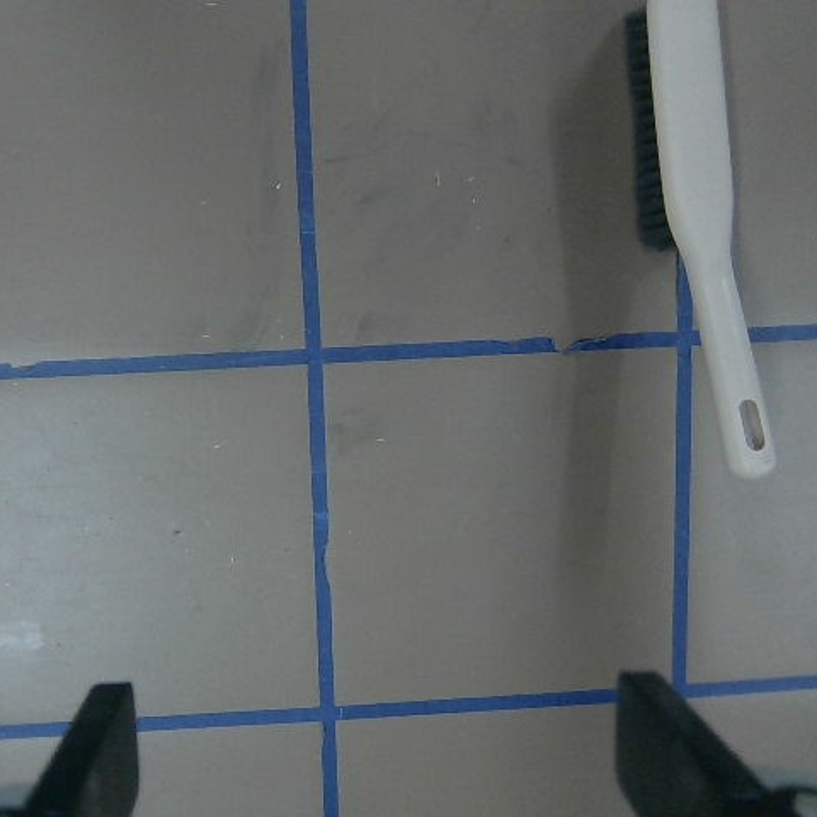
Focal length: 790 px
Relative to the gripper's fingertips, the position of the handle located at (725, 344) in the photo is higher.
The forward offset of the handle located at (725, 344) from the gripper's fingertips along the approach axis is 11 inches.
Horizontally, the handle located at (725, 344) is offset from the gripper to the right.
